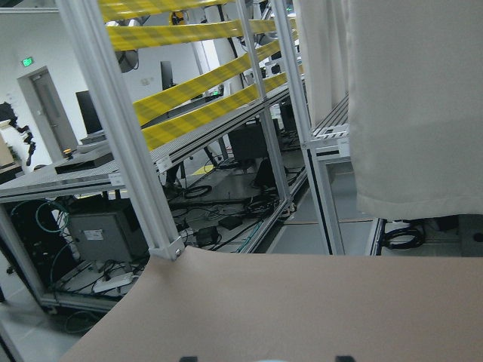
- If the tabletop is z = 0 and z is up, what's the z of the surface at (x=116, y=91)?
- 229 millimeters
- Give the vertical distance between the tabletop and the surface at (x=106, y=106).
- 216 millimeters
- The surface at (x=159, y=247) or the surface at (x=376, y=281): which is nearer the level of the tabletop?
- the surface at (x=376, y=281)
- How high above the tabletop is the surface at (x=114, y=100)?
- 219 millimeters
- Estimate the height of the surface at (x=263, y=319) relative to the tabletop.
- 0 millimeters
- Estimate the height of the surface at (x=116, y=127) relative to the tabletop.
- 191 millimeters
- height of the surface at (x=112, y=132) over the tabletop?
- 186 millimeters
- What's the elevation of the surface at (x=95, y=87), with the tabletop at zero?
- 239 millimeters
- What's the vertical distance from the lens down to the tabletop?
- 218 millimeters
